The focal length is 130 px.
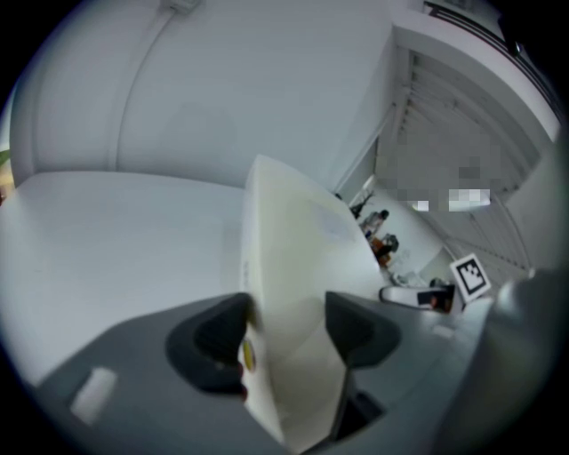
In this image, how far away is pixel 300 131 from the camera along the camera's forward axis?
2.046 feet

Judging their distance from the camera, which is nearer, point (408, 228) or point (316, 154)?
point (316, 154)

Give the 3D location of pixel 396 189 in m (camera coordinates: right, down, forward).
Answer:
(3.913, -1.344, 3.875)

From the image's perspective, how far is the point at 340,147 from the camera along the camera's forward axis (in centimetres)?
103.4

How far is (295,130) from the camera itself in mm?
596

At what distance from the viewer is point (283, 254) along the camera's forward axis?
101 millimetres

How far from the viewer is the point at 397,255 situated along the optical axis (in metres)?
4.279

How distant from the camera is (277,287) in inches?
3.40

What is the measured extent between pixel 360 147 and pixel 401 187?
3982mm

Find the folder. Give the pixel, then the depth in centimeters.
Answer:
(297, 239), 11.3 centimeters

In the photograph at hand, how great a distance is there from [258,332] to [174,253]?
0.184 metres

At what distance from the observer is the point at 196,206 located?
0.286m

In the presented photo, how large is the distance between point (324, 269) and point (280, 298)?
48 mm

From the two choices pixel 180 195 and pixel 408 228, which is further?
pixel 408 228

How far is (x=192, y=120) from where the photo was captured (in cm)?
29.1

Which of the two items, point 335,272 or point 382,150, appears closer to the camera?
point 335,272

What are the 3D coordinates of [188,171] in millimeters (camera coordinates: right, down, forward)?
(-348, -199, 397)

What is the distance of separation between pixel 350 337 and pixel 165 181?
1.552 ft
